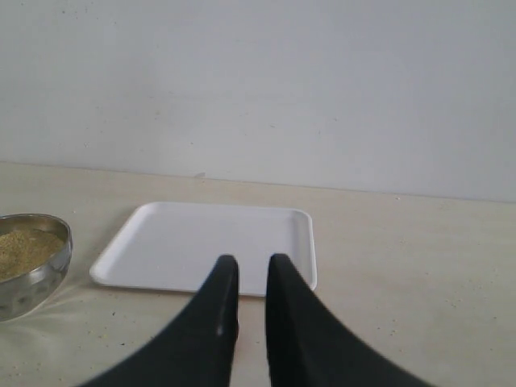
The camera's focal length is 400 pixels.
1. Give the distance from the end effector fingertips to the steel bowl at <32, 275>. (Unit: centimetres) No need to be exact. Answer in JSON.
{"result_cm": 33}
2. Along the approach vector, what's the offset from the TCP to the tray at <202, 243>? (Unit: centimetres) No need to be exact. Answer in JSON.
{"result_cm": 36}
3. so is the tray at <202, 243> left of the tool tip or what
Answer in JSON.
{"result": true}
